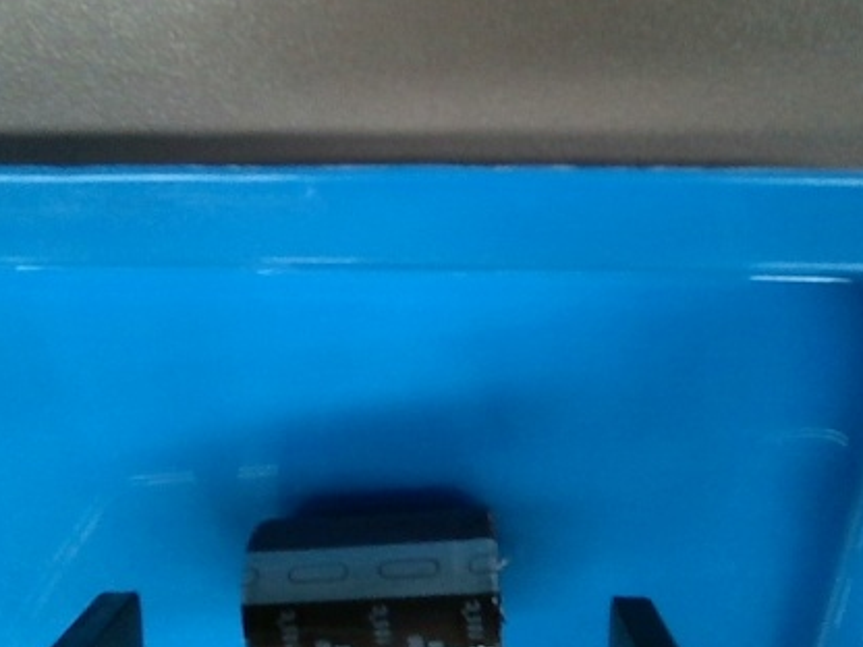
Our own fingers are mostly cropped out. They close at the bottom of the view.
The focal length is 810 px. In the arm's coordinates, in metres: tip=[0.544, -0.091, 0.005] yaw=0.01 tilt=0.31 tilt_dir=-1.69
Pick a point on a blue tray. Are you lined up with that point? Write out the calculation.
Blue tray: pixel (588, 353)
Going straight down, the gripper lands at: (380, 601)
Gap right in the picture ~ 0.041 m
Gap up in the picture ~ 0.060 m
Picture right, in the arm's axes = (cos(yaw), sin(yaw)) = (cos(0.01), sin(0.01)) = (1.000, 0.010)
Picture up, in the arm's axes = (-sin(yaw), cos(yaw)) = (-0.010, 1.000)
Move = gap right * picture right + gap up * picture up = 0.041 * (1.000, 0.010) + 0.060 * (-0.010, 1.000) = (0.040, 0.060) m
Target = tip + move = (0.544, -0.091) + (0.040, 0.060) = (0.584, -0.031) m
Length of the move = sqrt(0.040**2 + 0.060**2) = 0.072 m
Lined up (within 0.02 m)? 0.072 >= 0.02, so no
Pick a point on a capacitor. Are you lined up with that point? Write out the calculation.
Capacitor: pixel (376, 608)
Going straight down, the gripper lands at: (380, 601)
Gap right in the picture ~ 0.002 m
Gap up in the picture ~ 0.022 m
Picture right, in the arm's axes = (cos(yaw), sin(yaw)) = (cos(0.01), sin(0.01)) = (1.000, 0.010)
Picture up, in the arm's axes = (-sin(yaw), cos(yaw)) = (-0.010, 1.000)
Move = gap right * picture right + gap up * picture up = 0.002 * (1.000, 0.010) + 0.022 * (-0.010, 1.000) = (0.002, 0.022) m
Target = tip + move = (0.544, -0.091) + (0.002, 0.022) = (0.546, -0.069) m
Length of the move = sqrt(0.002**2 + 0.022**2) = 0.022 m
Lined up (within 0.02 m)? 0.022 >= 0.02, so no
